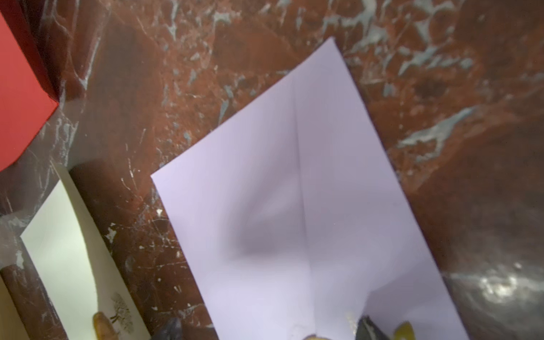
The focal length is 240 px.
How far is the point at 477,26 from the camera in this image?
7.5 centimetres

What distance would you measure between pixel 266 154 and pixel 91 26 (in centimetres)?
13.0

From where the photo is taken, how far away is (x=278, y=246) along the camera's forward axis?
0.11 meters

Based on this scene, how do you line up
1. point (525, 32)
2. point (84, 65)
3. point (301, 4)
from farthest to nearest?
point (84, 65) → point (301, 4) → point (525, 32)

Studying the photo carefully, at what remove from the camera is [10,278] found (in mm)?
242

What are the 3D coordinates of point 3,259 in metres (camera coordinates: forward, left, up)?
(0.243, 0.284, -0.089)

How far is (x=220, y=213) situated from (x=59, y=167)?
125mm

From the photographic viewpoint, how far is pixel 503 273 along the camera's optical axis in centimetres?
7.6

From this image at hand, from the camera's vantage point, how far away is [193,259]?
0.420ft

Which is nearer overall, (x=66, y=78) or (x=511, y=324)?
(x=511, y=324)

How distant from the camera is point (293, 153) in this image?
10.1 centimetres

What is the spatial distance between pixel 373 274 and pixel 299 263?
0.03m

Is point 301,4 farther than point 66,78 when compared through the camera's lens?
No

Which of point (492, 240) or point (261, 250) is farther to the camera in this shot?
point (261, 250)

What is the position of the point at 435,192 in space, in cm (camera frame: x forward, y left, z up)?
(8.2, -5.5, -0.7)

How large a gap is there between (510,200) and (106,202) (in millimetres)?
201

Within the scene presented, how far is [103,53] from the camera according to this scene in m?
0.14

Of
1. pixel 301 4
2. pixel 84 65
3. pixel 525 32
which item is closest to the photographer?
pixel 525 32

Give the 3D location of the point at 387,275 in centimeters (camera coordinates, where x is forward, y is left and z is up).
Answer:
(9.0, -4.3, -3.7)

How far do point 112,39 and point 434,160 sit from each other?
167 mm

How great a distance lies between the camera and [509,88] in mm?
73

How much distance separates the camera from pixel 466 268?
0.08 metres

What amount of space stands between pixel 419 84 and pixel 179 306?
0.512 feet
